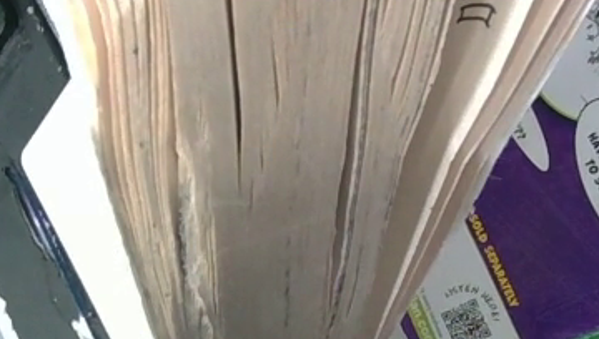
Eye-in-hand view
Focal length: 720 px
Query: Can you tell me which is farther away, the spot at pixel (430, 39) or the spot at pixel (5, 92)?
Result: the spot at pixel (5, 92)
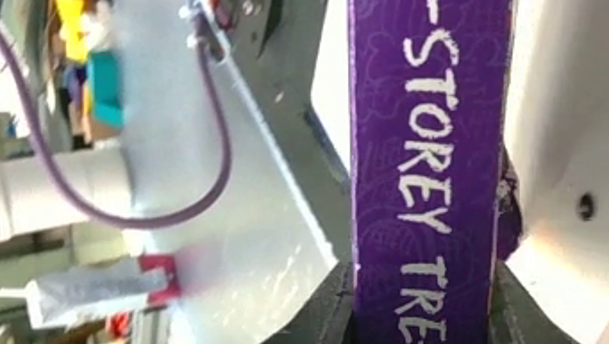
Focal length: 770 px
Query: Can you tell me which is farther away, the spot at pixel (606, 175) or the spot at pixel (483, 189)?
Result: the spot at pixel (606, 175)
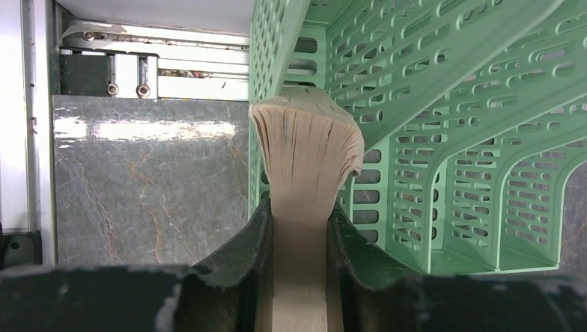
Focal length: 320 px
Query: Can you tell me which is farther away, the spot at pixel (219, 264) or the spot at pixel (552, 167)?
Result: the spot at pixel (552, 167)
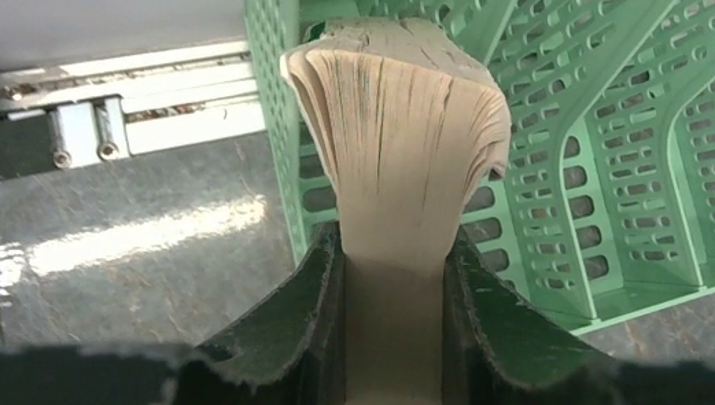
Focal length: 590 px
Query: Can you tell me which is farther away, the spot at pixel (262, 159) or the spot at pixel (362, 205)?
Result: the spot at pixel (262, 159)
